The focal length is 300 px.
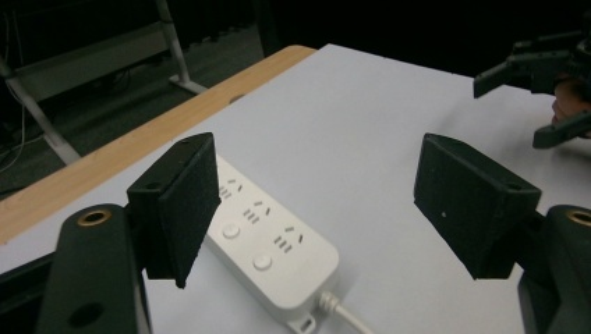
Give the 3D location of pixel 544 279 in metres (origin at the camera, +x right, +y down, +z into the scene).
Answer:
(0.056, 0.025, 0.067)

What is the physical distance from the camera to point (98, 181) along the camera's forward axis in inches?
14.98

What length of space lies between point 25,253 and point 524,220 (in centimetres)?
39.1

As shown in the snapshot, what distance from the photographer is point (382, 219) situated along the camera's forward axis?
0.305 metres

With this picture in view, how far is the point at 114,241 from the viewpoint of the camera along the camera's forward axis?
0.200 feet

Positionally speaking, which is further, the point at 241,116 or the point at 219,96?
the point at 219,96

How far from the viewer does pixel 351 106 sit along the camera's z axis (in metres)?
0.457

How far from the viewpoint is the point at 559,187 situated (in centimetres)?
32.5

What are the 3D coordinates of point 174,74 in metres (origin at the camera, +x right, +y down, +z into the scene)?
(-0.757, -0.583, 1.890)

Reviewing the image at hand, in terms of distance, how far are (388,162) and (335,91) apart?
0.178m

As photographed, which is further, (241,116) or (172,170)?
(241,116)

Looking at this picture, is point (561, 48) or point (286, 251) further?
point (561, 48)

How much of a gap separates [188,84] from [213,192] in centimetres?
178.9

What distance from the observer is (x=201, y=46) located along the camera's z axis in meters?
2.259

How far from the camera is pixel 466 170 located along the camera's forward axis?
85 millimetres

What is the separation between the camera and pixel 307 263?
0.240 m

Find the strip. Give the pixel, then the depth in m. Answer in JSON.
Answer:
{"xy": [269, 241], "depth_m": 0.256}

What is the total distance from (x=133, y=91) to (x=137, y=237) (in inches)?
77.65
